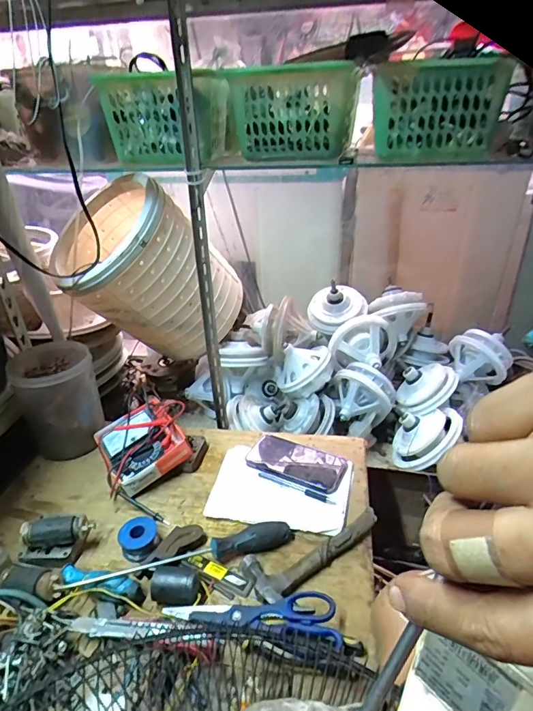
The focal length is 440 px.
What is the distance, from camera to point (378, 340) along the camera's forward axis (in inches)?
41.32

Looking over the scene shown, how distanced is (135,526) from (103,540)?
0.065m

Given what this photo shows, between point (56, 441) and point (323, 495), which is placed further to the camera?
point (56, 441)

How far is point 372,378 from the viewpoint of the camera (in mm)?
974

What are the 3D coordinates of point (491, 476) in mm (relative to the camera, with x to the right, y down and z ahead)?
(71, 38, 139)

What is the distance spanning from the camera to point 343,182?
1160mm

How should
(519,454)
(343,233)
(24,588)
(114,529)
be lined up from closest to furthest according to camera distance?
(519,454) → (24,588) → (114,529) → (343,233)

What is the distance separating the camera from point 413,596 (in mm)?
163

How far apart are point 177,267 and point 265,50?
0.517 m

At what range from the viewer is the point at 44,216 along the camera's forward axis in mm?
1244

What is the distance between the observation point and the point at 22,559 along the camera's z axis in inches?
24.07

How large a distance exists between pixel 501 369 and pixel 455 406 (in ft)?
0.435

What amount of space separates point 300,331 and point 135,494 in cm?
53.1

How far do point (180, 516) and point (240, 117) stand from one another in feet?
2.065

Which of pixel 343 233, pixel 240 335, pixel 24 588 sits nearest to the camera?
pixel 24 588

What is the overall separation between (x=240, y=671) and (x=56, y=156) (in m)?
0.872

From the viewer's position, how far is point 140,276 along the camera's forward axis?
32.52 inches

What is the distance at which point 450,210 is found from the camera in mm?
1232

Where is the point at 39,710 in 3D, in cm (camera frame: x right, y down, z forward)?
(-22.8, 35.7, 44.2)

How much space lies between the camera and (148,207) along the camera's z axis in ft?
2.660

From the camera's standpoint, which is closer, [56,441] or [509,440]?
[509,440]

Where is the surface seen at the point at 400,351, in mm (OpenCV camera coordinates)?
(334, -11, 1093)

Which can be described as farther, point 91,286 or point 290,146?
point 91,286
